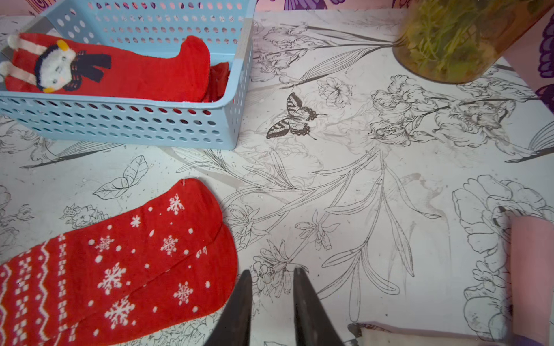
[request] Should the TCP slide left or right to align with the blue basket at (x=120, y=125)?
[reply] Left.
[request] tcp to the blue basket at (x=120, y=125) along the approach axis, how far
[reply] About 15.7 cm.
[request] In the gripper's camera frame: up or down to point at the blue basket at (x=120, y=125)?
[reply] Up.
